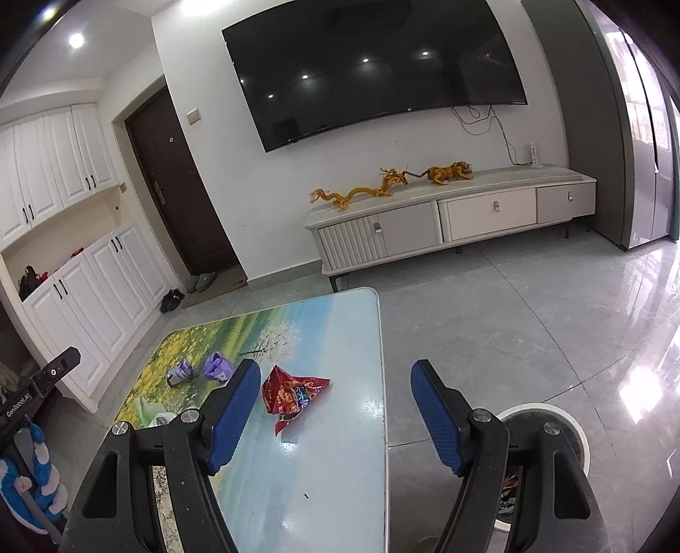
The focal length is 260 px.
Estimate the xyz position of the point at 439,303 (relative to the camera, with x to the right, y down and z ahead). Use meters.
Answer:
(0.458, 0.032, 1.096)

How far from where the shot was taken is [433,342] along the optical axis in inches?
36.76

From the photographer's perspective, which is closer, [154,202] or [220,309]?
[220,309]

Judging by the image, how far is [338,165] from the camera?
4.296 ft

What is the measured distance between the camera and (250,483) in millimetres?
238

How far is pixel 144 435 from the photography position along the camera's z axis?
0.066 m

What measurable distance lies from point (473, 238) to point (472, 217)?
120 millimetres

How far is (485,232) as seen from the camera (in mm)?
1184

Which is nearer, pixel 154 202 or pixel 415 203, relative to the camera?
pixel 415 203

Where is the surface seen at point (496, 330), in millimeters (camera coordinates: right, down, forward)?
(612, 131, 862)

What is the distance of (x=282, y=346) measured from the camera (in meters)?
0.435

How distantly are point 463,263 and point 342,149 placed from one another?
0.890 m

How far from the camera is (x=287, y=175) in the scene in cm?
135.3

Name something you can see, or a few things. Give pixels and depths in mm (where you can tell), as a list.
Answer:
- red snack wrapper (293, 394): 310 mm
- white bin (574, 434)
- table (323, 489): 216 mm

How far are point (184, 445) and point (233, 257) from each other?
2500mm

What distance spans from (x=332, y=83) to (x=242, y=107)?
0.527 meters

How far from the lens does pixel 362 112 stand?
1088mm

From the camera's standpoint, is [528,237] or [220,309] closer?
[528,237]
